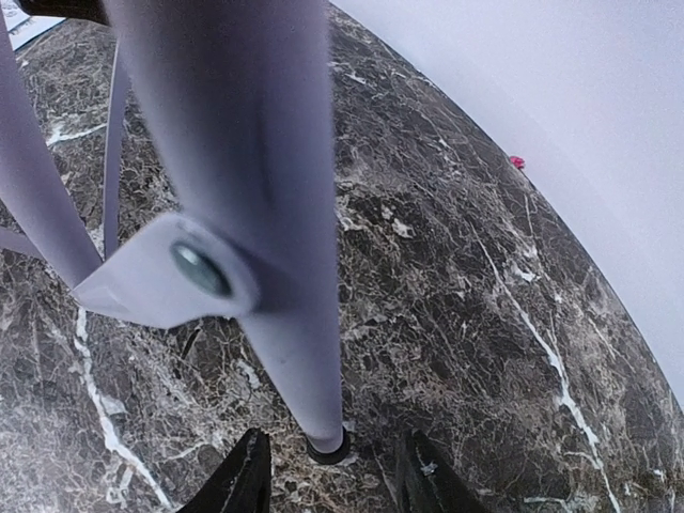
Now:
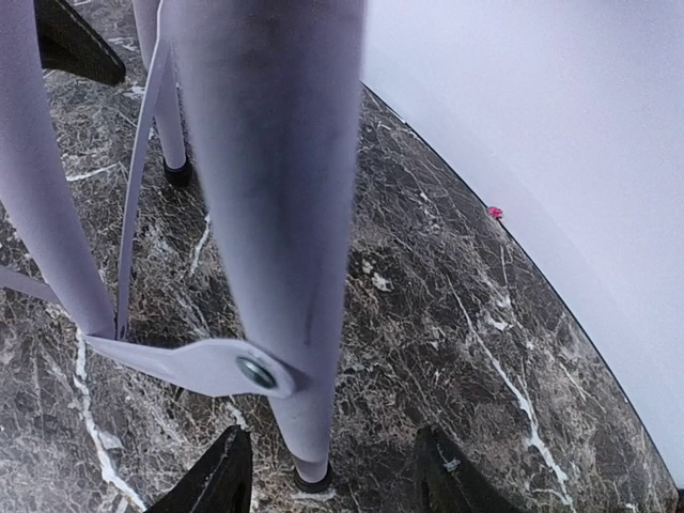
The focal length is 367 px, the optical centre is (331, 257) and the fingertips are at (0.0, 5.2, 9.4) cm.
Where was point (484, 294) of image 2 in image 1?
[510, 243]
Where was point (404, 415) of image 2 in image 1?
[430, 370]
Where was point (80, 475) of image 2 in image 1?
[82, 444]
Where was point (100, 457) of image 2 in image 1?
[103, 424]
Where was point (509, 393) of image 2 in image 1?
[539, 348]
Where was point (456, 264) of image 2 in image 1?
[480, 212]
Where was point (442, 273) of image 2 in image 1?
[466, 220]
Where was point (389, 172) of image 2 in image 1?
[406, 118]
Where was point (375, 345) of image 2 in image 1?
[398, 295]
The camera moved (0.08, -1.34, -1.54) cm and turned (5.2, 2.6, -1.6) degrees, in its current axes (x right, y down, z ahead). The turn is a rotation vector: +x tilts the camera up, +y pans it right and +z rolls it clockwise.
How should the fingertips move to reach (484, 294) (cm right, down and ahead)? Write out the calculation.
In image 1: (510, 243)
Lens distortion: too large to triangulate
Depth ≈ 28.1 cm
Right of the camera ≈ 12.5 cm
Down from the camera ≈ 3.0 cm
Offset = (right, down, depth) - fingertips = (12.5, 3.0, 28.1) - (0.0, 5.2, 9.4) = (12.5, -2.2, 18.7) cm
Between the fingers? no
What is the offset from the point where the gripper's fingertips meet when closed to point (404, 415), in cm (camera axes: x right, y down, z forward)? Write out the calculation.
In image 1: (430, 370)
Lens distortion: too large to triangulate
Depth ≈ 20.4 cm
Right of the camera ≈ 4.4 cm
Down from the camera ≈ 9.5 cm
Offset = (right, down, depth) - fingertips = (4.4, 9.5, 20.4) - (0.0, 5.2, 9.4) = (4.4, 4.3, 11.0) cm
Between the fingers? no
